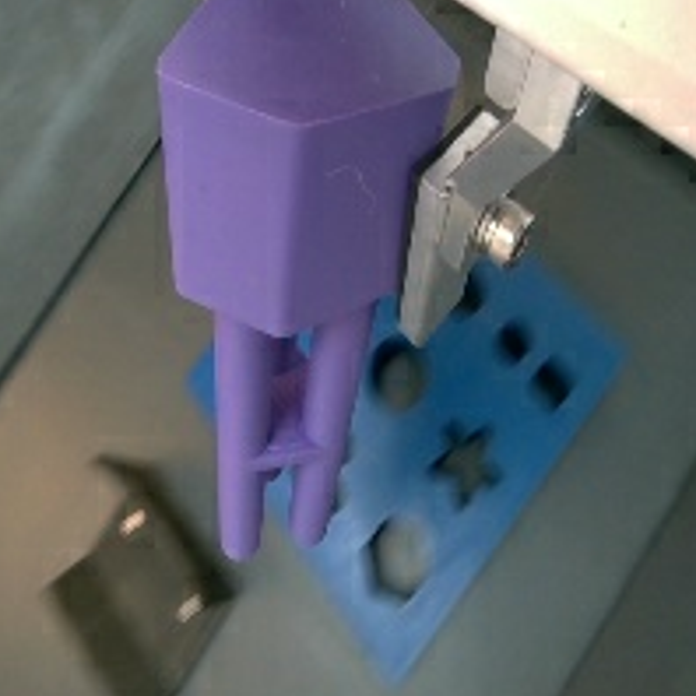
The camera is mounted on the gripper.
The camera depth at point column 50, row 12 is 47 centimetres.
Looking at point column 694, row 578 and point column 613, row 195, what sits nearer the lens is point column 694, row 578.
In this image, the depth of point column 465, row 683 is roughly 41 centimetres.
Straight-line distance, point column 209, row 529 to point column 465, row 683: 22 centimetres.
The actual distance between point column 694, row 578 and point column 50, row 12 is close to 61 centimetres.
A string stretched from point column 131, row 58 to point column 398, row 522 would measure 40 centimetres.
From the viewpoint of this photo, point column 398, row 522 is 43 centimetres away.
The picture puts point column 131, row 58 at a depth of 50 centimetres.
